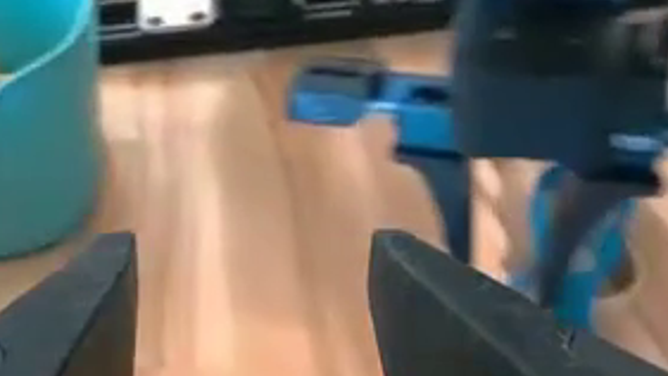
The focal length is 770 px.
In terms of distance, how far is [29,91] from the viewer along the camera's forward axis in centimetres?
30.9

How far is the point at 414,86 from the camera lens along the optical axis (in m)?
0.311

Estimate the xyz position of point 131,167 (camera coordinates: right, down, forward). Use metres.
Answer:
(-0.118, -0.012, 0.438)

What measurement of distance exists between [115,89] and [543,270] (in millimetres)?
302

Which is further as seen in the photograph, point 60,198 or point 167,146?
point 167,146

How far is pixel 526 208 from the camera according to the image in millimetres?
412

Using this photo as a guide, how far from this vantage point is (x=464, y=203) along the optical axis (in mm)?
319

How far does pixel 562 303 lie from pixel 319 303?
104 millimetres

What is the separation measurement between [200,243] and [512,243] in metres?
0.153

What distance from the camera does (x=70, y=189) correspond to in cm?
37.0

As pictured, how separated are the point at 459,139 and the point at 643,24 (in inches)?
2.51

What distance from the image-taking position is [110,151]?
44.9cm

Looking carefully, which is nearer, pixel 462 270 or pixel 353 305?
pixel 462 270

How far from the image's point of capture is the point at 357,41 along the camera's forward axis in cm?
54.2

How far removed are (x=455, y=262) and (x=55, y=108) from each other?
0.272 m

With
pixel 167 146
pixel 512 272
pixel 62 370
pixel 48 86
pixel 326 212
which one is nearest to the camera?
pixel 62 370

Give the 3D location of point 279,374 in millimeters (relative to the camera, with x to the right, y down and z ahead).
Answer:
(-24, 80, 338)

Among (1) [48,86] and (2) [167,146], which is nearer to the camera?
(1) [48,86]

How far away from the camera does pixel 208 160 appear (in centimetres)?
44.5

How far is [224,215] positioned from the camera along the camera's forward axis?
1.349 feet

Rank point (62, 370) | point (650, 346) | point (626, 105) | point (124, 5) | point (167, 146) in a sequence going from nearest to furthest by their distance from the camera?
point (62, 370)
point (626, 105)
point (650, 346)
point (167, 146)
point (124, 5)

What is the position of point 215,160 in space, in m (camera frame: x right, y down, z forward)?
(-0.070, -0.016, 0.446)

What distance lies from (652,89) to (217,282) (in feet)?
0.707
